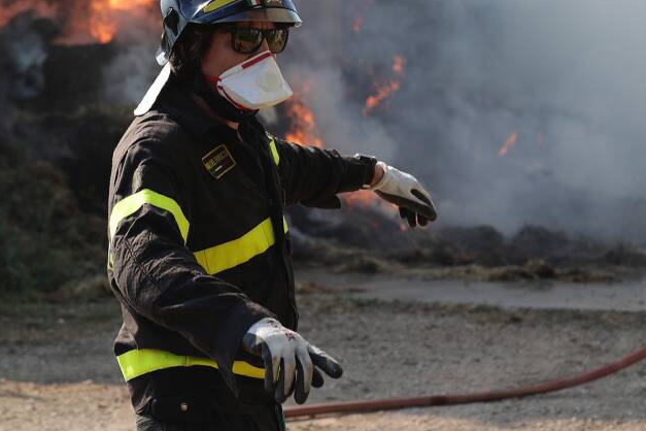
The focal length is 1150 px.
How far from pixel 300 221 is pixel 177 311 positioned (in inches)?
390

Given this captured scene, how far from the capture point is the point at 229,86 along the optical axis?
2.53 metres

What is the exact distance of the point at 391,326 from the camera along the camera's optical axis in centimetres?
795

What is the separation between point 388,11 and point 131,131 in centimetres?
1273

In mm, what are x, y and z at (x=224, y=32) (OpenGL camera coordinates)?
(-224, 414, -2602)

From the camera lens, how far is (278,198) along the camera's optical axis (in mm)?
2642

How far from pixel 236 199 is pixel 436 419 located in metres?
3.36

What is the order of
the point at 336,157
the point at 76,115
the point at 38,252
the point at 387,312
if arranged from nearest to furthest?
the point at 336,157
the point at 387,312
the point at 38,252
the point at 76,115

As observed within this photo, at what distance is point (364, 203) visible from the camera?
1247 centimetres

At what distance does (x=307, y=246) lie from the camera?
11417 millimetres

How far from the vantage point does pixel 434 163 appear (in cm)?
1360

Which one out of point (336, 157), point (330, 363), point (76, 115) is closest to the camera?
point (330, 363)

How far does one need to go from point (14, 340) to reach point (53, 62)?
17.2 feet

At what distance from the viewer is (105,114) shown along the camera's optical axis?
39.0ft

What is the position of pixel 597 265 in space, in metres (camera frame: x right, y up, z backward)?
(2.49, -0.46, -10.34)

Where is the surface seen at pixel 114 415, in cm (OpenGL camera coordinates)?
(-106, -102, -598)

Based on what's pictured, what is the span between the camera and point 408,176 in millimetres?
3228

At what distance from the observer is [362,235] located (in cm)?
1192

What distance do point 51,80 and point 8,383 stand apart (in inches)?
246

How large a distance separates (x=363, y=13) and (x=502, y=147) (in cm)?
270

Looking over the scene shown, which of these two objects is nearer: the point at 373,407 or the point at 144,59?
the point at 373,407

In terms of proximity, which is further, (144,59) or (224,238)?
(144,59)

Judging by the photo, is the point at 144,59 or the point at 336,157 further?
the point at 144,59
